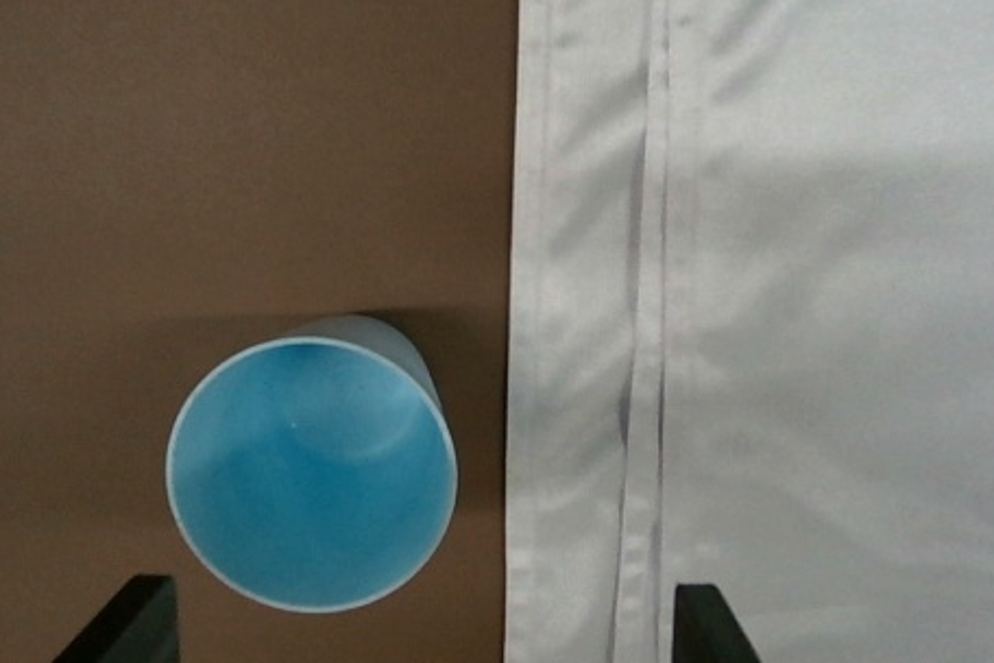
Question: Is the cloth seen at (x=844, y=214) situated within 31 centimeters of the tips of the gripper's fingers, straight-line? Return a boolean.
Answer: true

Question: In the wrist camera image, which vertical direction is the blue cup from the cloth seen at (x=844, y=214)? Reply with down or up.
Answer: down

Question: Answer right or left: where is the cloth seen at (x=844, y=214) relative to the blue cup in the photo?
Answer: right

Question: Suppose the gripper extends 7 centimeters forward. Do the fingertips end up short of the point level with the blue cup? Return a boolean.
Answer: true

